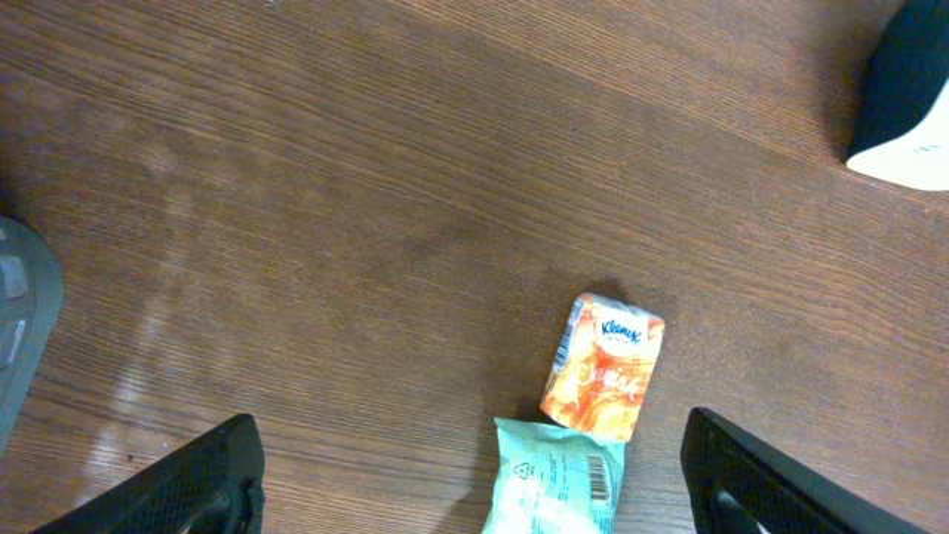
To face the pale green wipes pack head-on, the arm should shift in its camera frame down.
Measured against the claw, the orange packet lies right.
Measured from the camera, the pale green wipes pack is 266 millimetres away.
